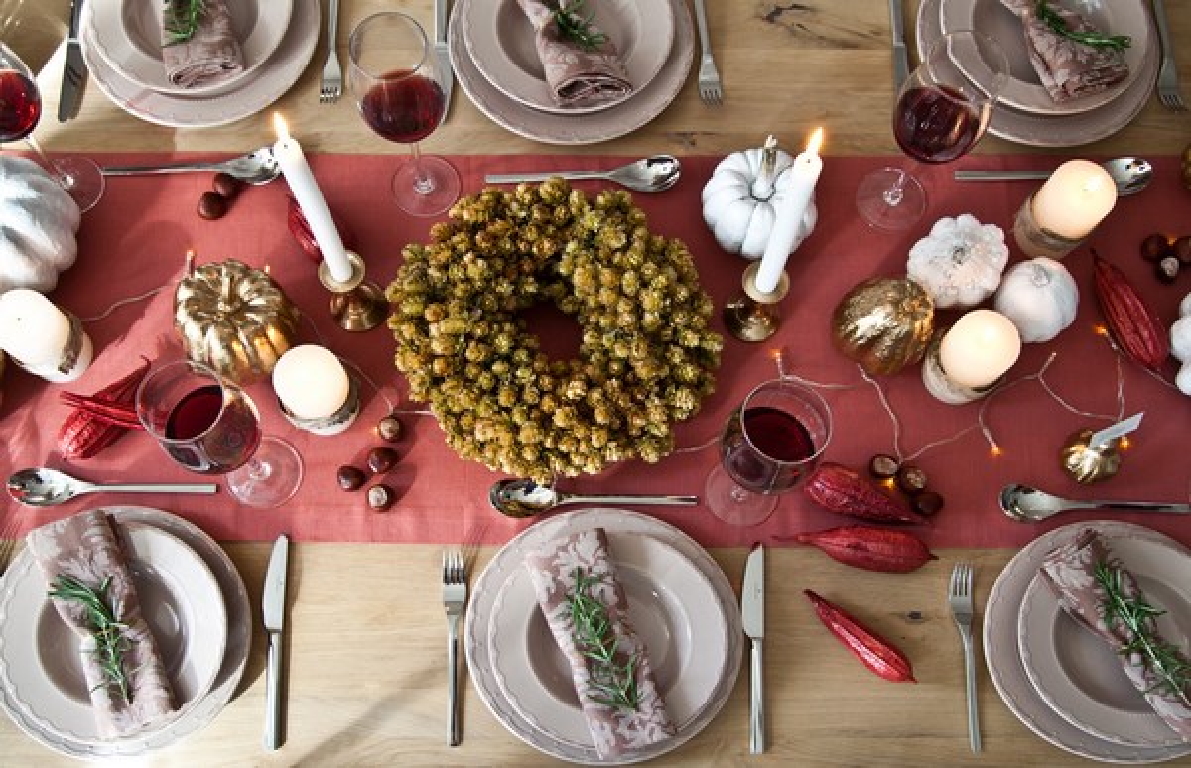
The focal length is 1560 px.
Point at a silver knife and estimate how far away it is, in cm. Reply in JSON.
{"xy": [274, 640], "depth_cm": 151.3}
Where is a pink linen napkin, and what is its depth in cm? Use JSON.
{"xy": [558, 618], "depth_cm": 148.1}
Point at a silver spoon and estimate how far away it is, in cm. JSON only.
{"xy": [550, 499], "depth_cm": 157.1}
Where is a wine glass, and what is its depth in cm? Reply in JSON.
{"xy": [403, 104], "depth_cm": 158.6}
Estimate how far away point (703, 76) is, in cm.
175.1
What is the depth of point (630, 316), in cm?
151.1
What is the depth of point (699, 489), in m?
1.595
